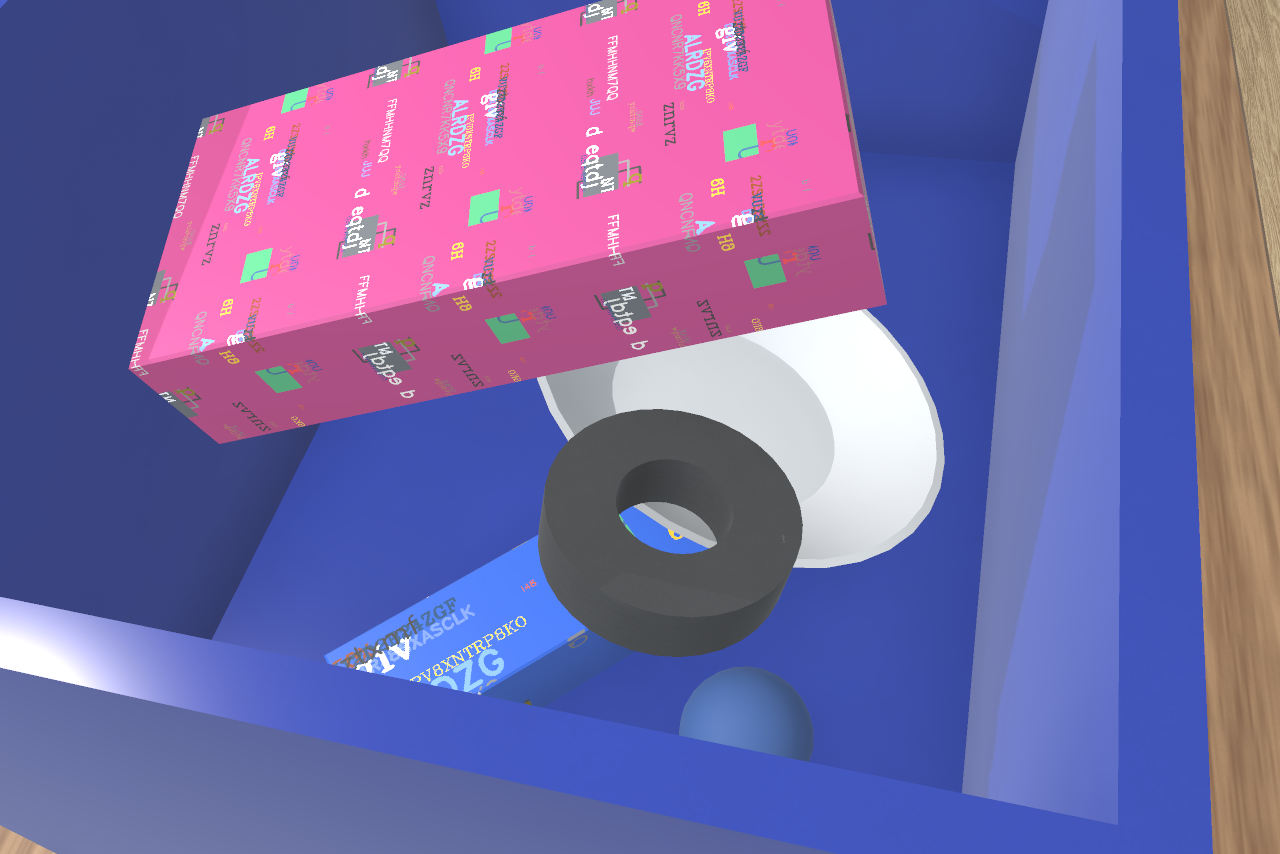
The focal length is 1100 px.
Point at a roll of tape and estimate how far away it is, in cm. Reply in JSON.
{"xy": [650, 580], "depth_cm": 27.7}
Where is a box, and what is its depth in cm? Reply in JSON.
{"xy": [512, 214], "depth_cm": 24.6}
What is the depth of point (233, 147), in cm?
29.6
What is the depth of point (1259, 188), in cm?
175.4
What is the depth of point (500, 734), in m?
0.157
